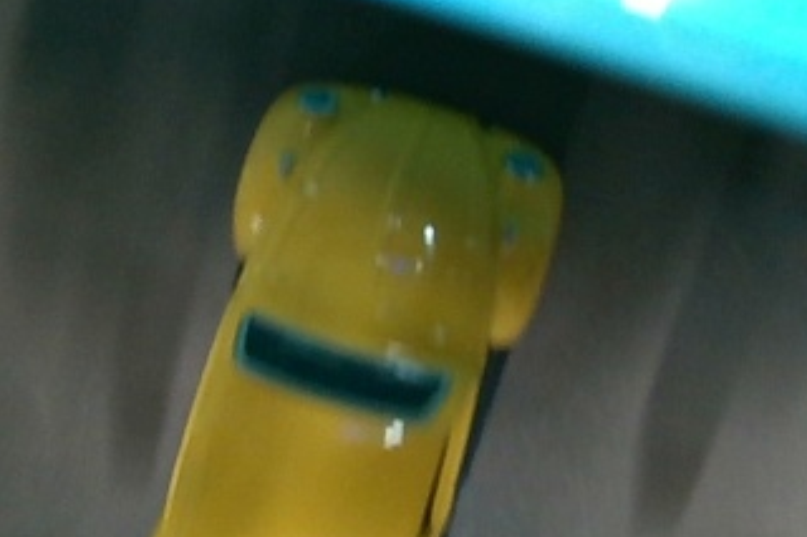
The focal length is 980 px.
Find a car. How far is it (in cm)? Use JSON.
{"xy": [361, 477], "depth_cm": 13.9}
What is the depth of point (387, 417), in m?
0.139
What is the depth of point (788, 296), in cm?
16.2
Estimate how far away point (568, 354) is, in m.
0.167
